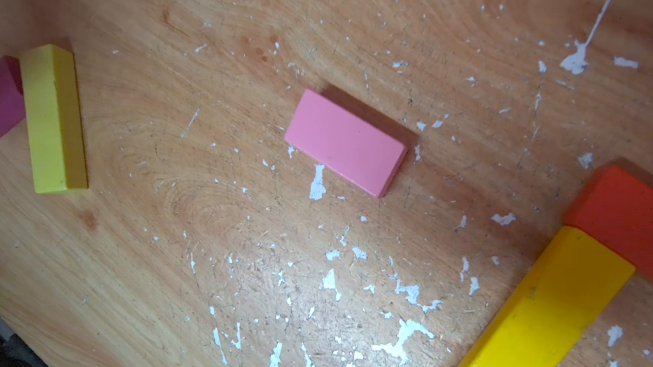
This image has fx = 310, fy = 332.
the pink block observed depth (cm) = 16
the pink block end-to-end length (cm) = 6
